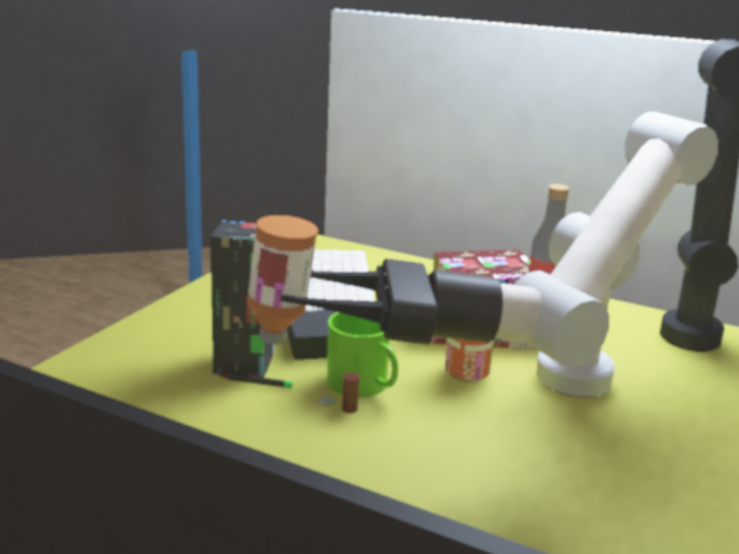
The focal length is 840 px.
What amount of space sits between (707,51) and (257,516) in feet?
3.104

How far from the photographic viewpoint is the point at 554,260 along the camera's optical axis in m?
1.175

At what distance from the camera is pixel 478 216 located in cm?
175.5

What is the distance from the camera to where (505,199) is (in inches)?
67.58

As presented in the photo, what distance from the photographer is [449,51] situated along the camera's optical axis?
166.6 cm

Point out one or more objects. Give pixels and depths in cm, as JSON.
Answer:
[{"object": "mug", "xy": [360, 355], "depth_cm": 112.9}, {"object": "bottle", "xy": [280, 273], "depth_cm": 88.3}, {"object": "pen", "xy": [256, 379], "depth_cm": 116.6}, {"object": "cylinder", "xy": [350, 392], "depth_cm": 110.2}]

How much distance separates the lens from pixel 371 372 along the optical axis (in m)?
1.143

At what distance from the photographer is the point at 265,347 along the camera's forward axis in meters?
1.172

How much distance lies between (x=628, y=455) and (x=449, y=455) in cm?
22.4

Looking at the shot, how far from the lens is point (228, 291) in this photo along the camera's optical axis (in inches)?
44.80

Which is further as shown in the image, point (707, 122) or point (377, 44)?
point (377, 44)

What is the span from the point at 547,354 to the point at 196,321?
24.58 inches

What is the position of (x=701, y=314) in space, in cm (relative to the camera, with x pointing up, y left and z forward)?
(-5.8, -51.3, 132.9)

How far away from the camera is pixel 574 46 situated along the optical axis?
5.112 feet

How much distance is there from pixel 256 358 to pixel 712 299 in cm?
70.6

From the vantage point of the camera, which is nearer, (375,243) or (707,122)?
(707,122)

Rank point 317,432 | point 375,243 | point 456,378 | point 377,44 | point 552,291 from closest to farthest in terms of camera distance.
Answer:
point 552,291 → point 317,432 → point 456,378 → point 377,44 → point 375,243

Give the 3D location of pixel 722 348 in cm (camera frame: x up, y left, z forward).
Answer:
(-11.3, -55.5, 135.1)
